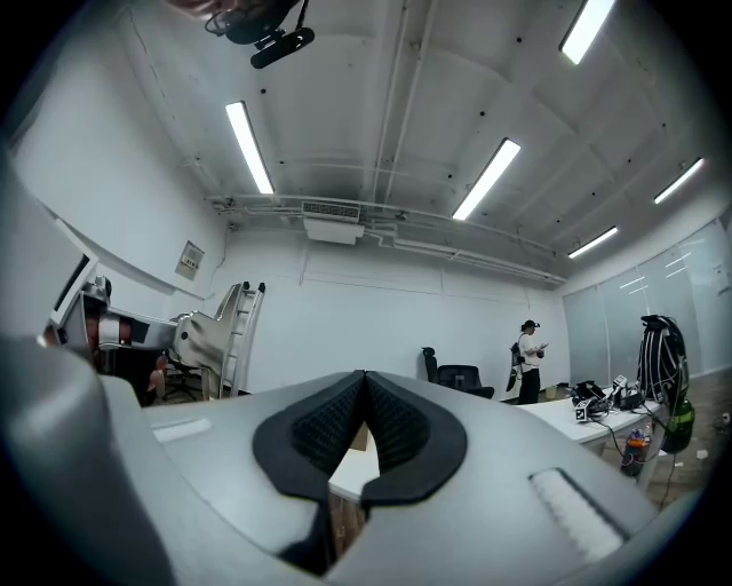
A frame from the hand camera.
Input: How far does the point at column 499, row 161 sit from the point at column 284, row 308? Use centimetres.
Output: 1091.7 centimetres or so.
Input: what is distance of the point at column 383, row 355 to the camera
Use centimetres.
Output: About 828.6 centimetres.
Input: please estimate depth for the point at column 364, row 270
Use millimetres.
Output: Looks like 9843 millimetres.
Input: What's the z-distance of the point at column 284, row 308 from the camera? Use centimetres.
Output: 881.0 centimetres from the camera.
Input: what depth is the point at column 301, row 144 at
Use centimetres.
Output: Approximately 587.4 centimetres.
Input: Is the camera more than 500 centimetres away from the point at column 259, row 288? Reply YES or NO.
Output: YES.
